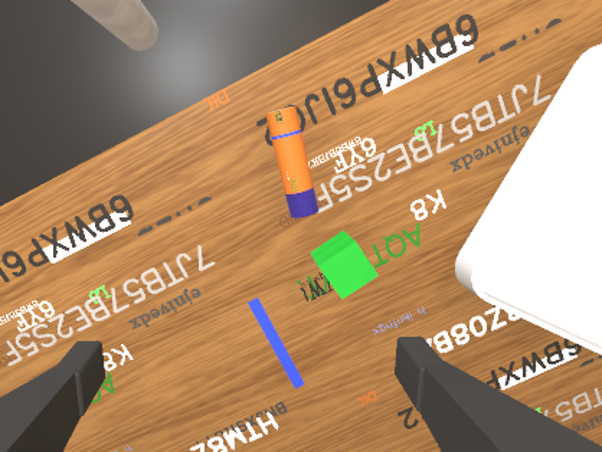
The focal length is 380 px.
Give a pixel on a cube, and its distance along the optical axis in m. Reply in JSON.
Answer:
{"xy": [343, 264], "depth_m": 0.235}

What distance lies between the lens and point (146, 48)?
0.855 metres

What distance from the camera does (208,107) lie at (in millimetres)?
223

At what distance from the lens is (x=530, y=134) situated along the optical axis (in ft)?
0.868

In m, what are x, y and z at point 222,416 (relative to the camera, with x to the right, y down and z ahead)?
(-0.061, 0.141, 0.278)

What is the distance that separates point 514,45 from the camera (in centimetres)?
24.8

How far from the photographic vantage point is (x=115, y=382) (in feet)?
0.841

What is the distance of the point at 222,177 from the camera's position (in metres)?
0.235

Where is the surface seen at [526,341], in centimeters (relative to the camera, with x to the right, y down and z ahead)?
(15.9, 8.4, 30.5)

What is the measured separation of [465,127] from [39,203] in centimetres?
27.4

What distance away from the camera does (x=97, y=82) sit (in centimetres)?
86.4

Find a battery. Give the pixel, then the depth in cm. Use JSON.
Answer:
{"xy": [293, 161], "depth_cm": 22.3}

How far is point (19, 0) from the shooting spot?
2.592 ft
